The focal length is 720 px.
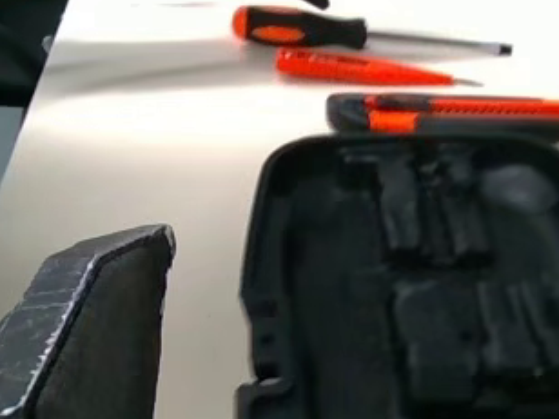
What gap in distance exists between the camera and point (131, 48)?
0.468m

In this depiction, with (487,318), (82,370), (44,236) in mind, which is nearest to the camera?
(82,370)

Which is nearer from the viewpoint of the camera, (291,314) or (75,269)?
(75,269)

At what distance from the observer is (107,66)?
0.448 m

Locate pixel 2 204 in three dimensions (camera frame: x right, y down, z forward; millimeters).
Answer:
(-128, -2, 344)

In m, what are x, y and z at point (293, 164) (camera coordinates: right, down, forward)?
(0.007, -0.020, 0.322)

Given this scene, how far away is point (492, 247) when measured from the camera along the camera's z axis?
28.6 cm

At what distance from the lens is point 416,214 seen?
0.300 m

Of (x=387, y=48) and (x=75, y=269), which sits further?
(x=387, y=48)

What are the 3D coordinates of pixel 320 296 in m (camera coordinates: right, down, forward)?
(0.016, 0.033, 0.274)

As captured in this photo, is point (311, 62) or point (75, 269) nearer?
point (75, 269)

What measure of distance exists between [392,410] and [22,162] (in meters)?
0.234

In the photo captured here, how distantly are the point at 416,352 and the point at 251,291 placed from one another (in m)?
0.063

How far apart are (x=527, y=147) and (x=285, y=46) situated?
0.645 feet

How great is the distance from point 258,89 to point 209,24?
0.098 metres

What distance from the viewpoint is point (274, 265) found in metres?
0.274

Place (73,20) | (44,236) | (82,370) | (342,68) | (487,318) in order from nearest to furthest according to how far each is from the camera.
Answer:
(82,370) → (487,318) → (44,236) → (342,68) → (73,20)

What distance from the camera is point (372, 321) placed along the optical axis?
0.264 m

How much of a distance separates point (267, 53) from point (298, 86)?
46 mm

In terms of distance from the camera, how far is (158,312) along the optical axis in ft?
0.320

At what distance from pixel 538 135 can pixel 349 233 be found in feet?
0.430

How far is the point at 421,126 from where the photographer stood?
35.7 cm

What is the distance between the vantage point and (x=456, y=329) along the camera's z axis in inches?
9.76
